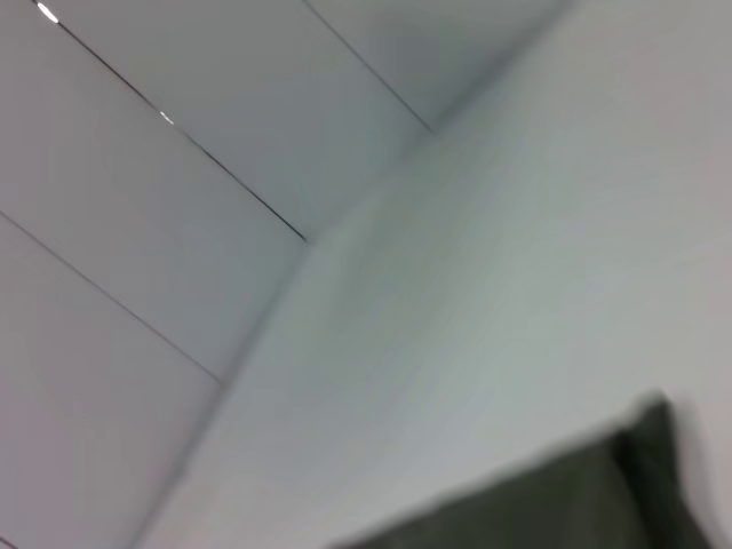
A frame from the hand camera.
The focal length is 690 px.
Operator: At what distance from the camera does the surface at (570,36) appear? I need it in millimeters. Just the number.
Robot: 861
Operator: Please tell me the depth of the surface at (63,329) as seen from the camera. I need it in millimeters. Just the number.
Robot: 1099
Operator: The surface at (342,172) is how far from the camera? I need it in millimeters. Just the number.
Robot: 1361
